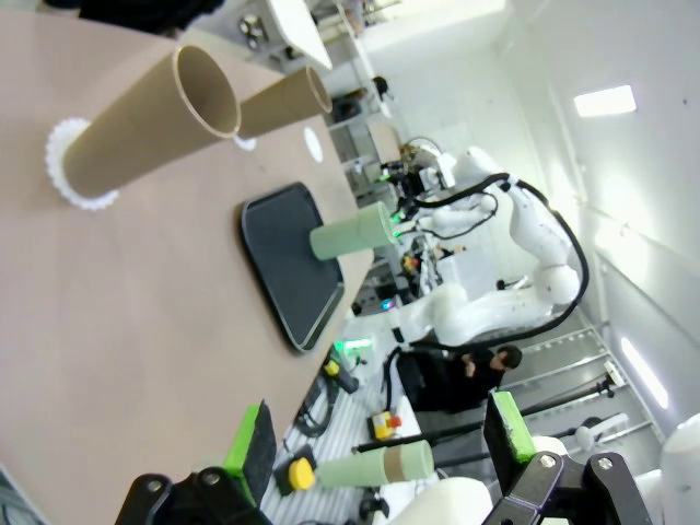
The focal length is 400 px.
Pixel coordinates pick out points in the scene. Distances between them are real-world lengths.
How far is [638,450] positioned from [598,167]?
2.482 meters

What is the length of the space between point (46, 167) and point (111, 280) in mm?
123

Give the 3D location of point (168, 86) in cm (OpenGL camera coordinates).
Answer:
(-12.5, 12.6, -23.8)

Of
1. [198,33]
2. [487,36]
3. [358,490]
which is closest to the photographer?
[358,490]

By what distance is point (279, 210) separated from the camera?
2.345 feet

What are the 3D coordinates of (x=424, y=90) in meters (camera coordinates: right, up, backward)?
(0.995, 2.338, -4.829)

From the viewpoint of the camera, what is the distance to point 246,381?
483mm

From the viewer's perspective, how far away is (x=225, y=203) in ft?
1.823

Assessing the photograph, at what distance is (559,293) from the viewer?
3.290 feet

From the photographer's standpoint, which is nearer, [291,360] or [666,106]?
[291,360]

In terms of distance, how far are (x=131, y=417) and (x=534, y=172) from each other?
5406mm

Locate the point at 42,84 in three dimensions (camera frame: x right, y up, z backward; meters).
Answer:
(-0.298, 0.179, -0.274)

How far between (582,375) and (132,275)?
435.7cm

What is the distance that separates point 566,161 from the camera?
3872 mm

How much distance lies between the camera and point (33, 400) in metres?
0.215

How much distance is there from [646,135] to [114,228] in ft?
10.091

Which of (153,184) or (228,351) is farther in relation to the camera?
(228,351)

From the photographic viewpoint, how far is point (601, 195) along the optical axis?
3.191 m

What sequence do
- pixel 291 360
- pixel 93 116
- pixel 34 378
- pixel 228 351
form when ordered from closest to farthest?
pixel 34 378, pixel 93 116, pixel 228 351, pixel 291 360

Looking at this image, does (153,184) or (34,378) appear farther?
(153,184)

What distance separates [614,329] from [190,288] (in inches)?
170.95

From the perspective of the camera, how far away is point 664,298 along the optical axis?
2415mm

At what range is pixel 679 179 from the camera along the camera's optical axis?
1.910 m
